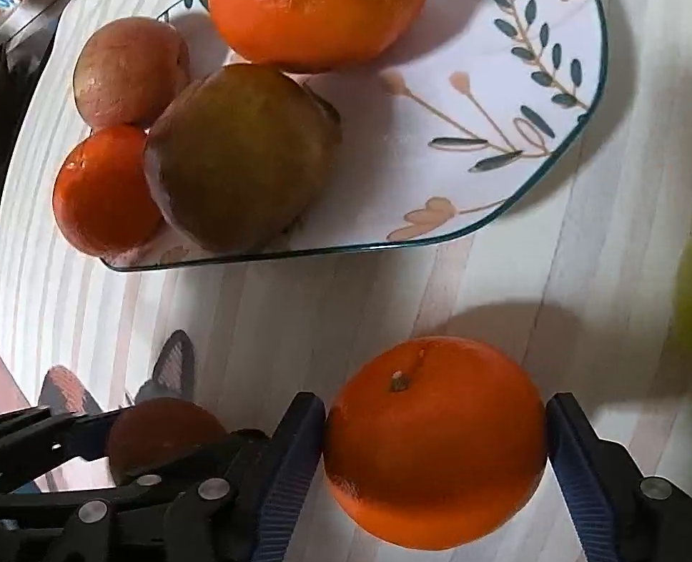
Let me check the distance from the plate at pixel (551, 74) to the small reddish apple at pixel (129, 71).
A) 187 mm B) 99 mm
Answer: A) 187 mm
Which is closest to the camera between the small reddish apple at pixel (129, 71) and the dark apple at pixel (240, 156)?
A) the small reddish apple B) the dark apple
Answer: B) the dark apple
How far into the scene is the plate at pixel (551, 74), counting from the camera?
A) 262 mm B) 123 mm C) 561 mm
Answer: B) 123 mm
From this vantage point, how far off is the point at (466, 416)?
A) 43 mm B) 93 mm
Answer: B) 93 mm
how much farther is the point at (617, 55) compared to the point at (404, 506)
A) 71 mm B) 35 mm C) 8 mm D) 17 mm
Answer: B) 35 mm
